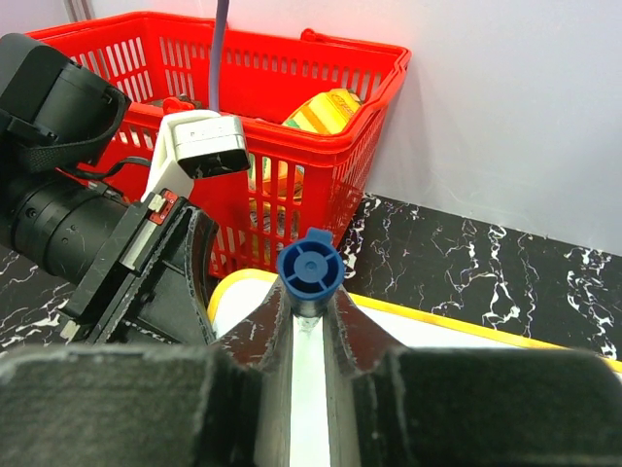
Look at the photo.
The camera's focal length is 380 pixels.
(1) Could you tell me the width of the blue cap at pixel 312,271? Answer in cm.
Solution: 1.5
